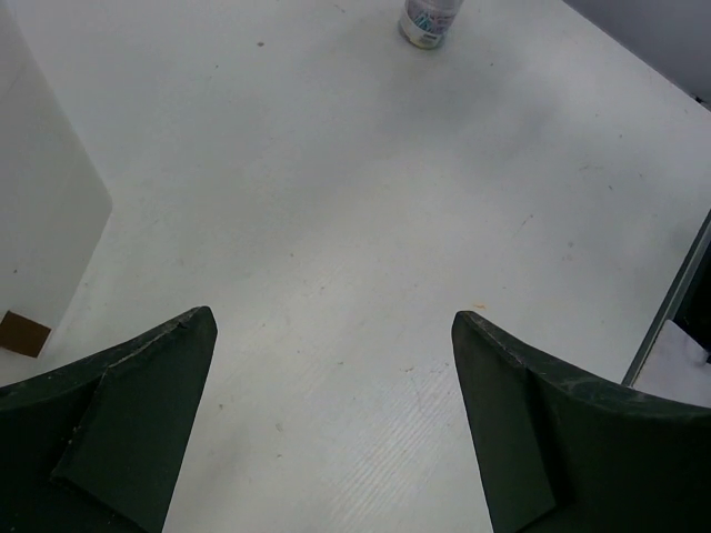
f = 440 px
Please report how much more distance separates the camera from the spot at <269, 22> than from the spot at <169, 361>. (in millimeters) No need to be exact.
Answer:
350 mm
I'd like the distance from the camera to the spot at <342, 52>. (in millimeters) No need to be exact.
Answer:
469 mm
Would the spot at <606, 30> be farther from the viewpoint than the spot at <373, 124>?
Answer:
yes
From the camera's point of view, is the spot at <81, 299> more than 690 mm away?
Answer:
no
Along the viewing direction, how far away is the spot at <250, 27>? (in millimeters) No need to be exact.
Answer:
457 mm
